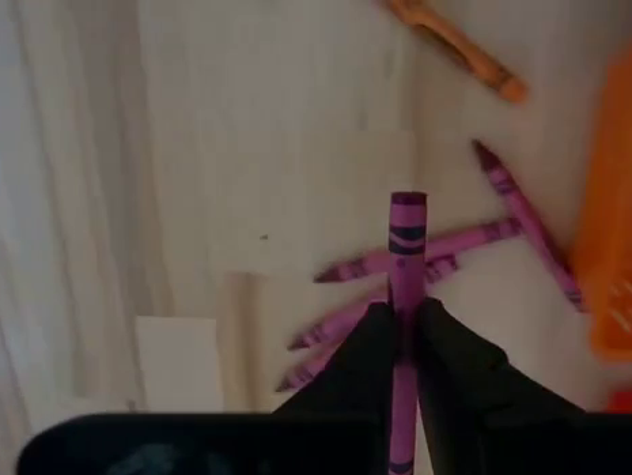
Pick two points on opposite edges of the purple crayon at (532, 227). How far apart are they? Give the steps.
Actual size ≈ 8.9 cm
Edge pixels: (476, 140), (582, 305)
Size in the image = √((582 − 476)² + (305 − 140)²) = 196 px
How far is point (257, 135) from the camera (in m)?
0.187
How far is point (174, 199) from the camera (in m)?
0.197
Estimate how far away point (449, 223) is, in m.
0.195
